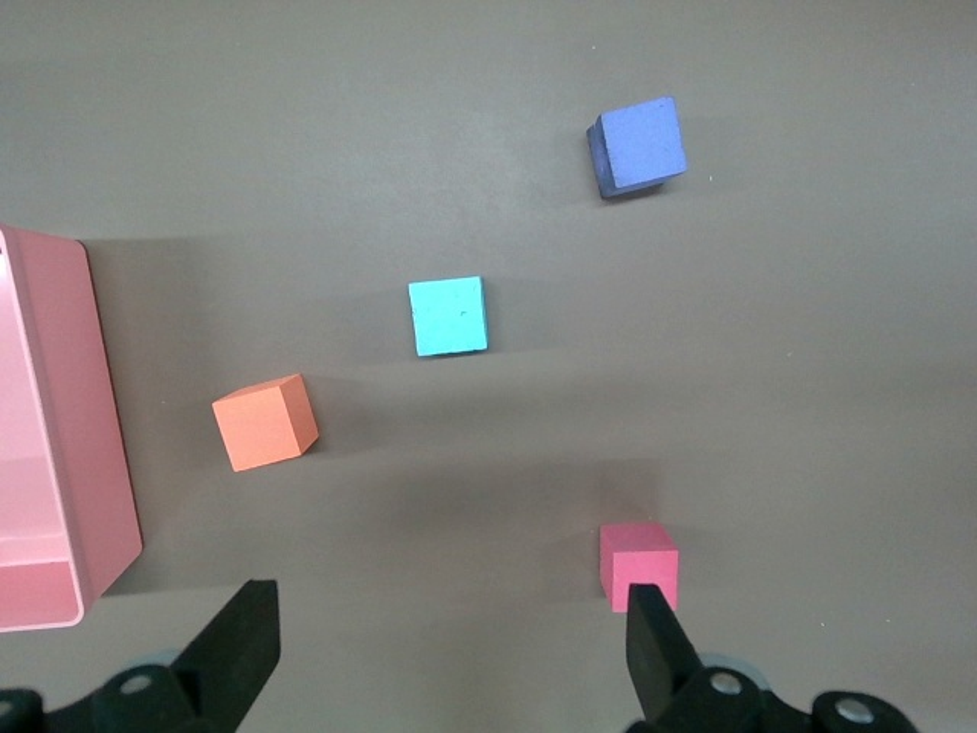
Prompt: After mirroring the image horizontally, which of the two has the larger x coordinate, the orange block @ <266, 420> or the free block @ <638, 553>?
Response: The orange block

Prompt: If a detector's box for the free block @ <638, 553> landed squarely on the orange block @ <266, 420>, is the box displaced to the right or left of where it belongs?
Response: Left

